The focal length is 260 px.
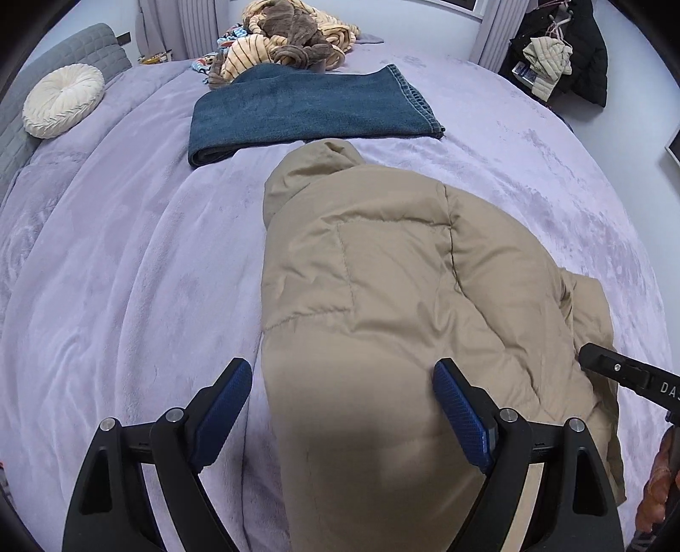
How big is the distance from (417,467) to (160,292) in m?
0.262

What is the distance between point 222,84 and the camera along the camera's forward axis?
396 mm

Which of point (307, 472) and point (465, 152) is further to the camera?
point (465, 152)

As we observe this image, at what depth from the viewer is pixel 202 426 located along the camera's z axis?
0.064 metres

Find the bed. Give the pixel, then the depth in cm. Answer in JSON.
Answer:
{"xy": [128, 263], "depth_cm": 23.0}

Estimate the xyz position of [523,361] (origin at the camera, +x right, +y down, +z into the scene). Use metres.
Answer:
(0.098, 0.039, 0.113)

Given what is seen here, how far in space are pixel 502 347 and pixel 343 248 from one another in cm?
10.3

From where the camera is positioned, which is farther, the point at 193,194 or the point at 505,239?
the point at 193,194

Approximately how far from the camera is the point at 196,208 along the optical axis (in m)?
0.271

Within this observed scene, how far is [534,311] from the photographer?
122 millimetres

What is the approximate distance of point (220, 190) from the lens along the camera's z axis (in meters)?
0.286

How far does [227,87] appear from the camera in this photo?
349mm

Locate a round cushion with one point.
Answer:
(64, 100)

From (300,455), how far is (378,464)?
3.9cm

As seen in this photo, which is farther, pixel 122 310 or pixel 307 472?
pixel 122 310

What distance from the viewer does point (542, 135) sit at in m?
0.507

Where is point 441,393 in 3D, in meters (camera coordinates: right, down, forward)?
(0.043, 0.044, 0.099)

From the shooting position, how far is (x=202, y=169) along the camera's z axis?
30.7cm

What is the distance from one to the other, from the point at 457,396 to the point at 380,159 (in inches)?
13.49
